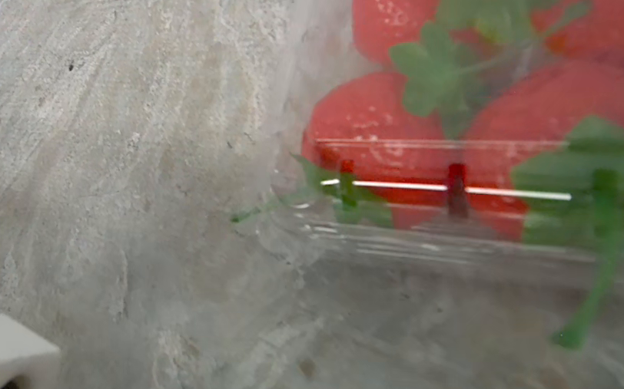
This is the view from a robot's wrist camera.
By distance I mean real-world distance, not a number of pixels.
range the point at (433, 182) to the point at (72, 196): 0.171 m.
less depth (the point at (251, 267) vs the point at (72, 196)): The point at (251, 267).
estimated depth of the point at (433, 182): 0.127 m.
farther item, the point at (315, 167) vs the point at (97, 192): The point at (97, 192).
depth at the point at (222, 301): 0.179 m.
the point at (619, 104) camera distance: 0.118 m.
